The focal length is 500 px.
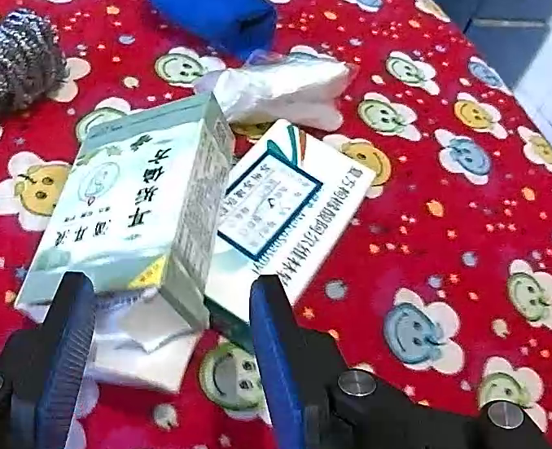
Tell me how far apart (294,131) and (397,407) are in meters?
0.15

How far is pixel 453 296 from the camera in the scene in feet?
0.70

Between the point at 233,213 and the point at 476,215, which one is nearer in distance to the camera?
the point at 233,213

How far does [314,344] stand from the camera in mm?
98

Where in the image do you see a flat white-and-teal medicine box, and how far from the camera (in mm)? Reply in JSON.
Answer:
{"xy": [289, 213], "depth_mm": 189}

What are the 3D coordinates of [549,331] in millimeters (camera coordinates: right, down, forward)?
(135, 55, 217)

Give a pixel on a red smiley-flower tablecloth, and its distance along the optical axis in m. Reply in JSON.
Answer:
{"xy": [471, 252], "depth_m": 0.231}

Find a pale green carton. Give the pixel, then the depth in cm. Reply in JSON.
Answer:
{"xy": [134, 205], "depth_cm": 14.5}

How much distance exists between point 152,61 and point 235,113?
0.07 metres

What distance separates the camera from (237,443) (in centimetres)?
15.6

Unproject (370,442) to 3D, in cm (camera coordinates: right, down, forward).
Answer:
(1.6, 3.3, 7.1)

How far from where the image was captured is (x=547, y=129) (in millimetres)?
1317

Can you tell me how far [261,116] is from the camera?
22.5cm

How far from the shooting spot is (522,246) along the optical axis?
242mm

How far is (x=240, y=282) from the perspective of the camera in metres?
0.17

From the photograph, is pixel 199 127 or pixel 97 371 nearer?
pixel 97 371

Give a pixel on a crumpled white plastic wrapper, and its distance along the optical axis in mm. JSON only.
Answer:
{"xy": [281, 89], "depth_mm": 220}

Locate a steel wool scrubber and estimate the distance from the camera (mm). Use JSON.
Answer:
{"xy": [4, 75], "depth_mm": 182}

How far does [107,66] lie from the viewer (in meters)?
0.24

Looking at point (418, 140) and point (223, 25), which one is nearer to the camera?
point (223, 25)

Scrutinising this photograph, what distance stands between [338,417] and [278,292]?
41 mm

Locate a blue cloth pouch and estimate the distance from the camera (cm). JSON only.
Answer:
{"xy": [209, 3], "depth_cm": 24.2}
